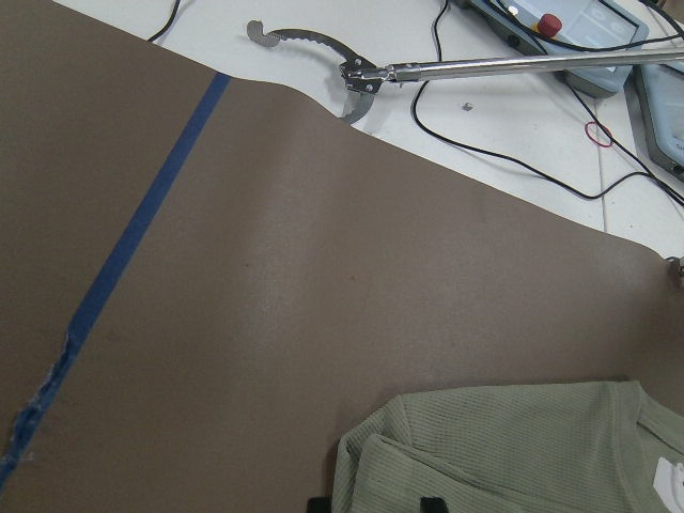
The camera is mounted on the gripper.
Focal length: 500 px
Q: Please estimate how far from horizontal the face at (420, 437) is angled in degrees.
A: 2
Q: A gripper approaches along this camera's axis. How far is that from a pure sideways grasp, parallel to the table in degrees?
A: 56
